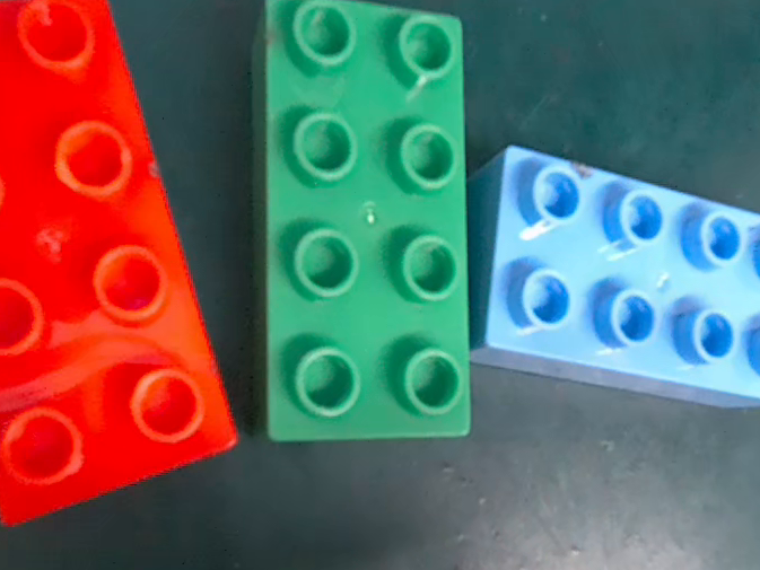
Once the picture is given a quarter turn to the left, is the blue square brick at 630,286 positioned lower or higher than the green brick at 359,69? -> higher
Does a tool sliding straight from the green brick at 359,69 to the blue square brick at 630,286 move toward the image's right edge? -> yes
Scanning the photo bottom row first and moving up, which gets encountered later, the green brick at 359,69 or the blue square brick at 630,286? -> the green brick
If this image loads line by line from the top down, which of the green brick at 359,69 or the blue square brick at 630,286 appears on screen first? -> the green brick
